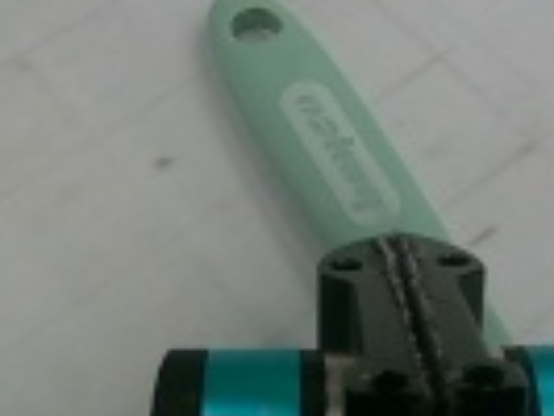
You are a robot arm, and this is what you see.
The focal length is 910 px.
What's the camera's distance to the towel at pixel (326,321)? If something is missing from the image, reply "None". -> None
Between pixel (518,409) and pixel (47,64), which is further from where the shot was taken? -> Looks like pixel (47,64).
Point to a green handle, then give the depth in centimeters. If something is missing from the image, reply "None". -> (322,126), 12.0 centimeters
